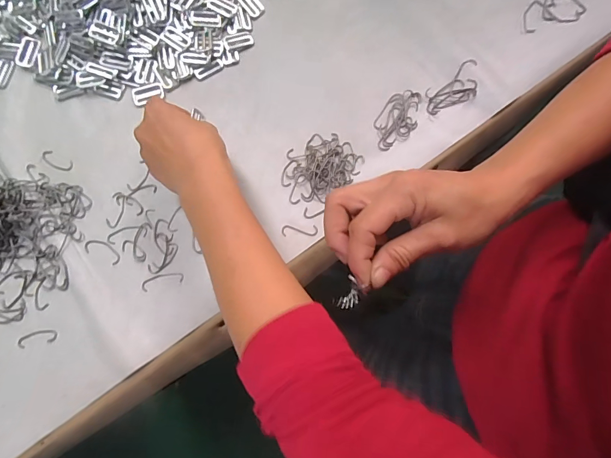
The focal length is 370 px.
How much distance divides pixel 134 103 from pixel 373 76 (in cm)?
26.7

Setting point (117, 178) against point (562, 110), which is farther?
point (117, 178)

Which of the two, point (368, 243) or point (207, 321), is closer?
point (368, 243)

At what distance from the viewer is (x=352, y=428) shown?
18.3 centimetres

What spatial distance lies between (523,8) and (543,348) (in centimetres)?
38.8

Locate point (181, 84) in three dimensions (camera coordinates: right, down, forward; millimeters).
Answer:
(-138, -160, 411)

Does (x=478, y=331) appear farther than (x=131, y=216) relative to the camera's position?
No

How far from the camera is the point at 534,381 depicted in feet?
0.936

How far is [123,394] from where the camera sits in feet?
1.122

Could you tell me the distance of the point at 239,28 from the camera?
427 mm

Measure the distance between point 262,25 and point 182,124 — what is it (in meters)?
0.204

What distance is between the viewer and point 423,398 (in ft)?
1.203

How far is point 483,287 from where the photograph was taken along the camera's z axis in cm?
34.5

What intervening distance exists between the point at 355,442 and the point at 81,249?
1.067ft

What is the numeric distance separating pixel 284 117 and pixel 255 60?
78 millimetres

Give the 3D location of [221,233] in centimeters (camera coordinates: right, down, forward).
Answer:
(-5.9, 0.4, 25.7)

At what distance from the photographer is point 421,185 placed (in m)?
0.233

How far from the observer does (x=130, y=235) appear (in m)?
0.370

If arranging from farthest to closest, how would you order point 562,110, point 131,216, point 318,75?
point 318,75, point 131,216, point 562,110

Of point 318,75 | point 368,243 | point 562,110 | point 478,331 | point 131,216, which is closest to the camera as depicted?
point 368,243

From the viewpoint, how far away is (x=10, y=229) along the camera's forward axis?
36.0 centimetres

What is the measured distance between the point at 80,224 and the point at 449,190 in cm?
34.9

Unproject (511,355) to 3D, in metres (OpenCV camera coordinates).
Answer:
(0.168, 0.104, 0.305)
